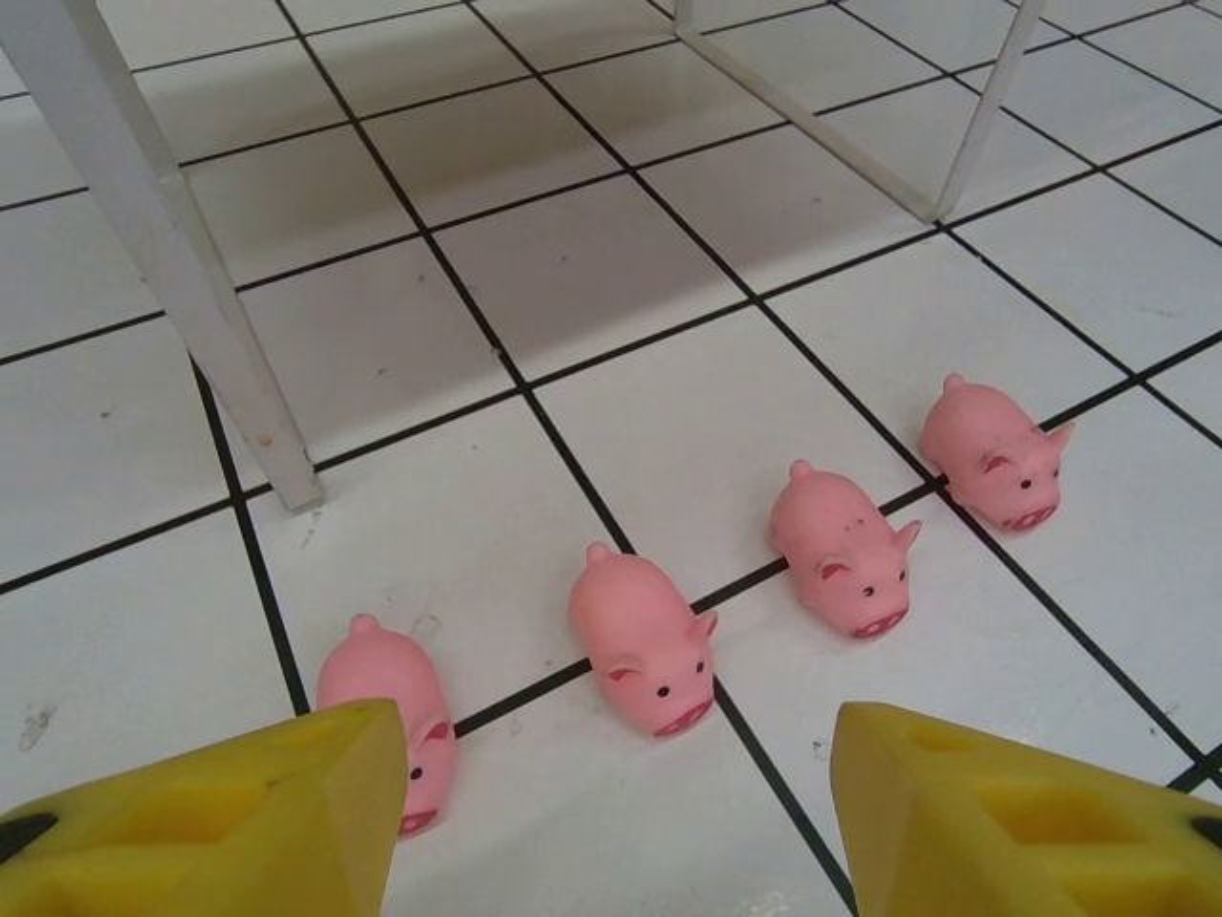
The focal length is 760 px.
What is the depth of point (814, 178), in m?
0.346
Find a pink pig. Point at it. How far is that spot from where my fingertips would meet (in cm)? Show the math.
Where the fingertips would meet: at (618, 738), depth ≈ 9.4 cm
Pink pig: at (642, 639), depth ≈ 18.5 cm
Ahead = object depth - fingertip depth = 18.5 - 9.4 = 9.1 cm
Right of the fingertips ≈ 0.7 cm
Down from the fingertips ≈ 0.9 cm
Straight-line distance = √(ahead² + right² + down²) = √(9.1² + 0.7² + 0.9²) = 9.2 cm
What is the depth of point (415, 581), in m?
0.222
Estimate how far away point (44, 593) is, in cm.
21.7
